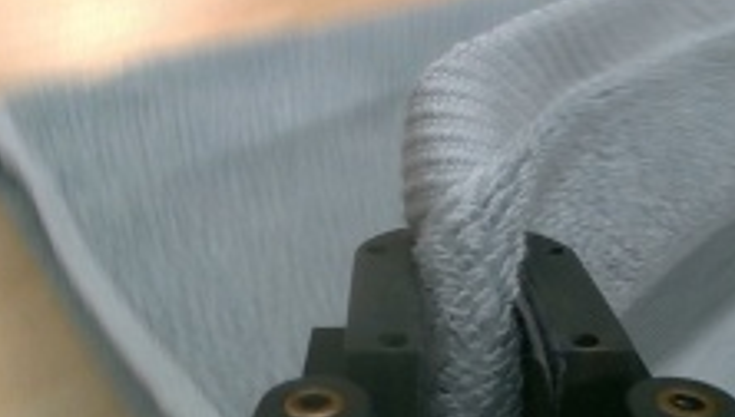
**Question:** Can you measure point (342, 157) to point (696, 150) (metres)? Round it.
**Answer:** Close to 0.12 m.

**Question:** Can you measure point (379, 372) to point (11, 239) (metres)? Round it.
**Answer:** Close to 0.16 m.

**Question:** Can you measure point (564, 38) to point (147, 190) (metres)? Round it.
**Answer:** Close to 0.13 m.

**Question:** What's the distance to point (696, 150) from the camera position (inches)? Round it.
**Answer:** Roughly 6 in.

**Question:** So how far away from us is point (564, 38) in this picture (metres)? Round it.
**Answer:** Depth: 0.14 m.

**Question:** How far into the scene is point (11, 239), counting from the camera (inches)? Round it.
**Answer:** It's roughly 8 in from the lens.

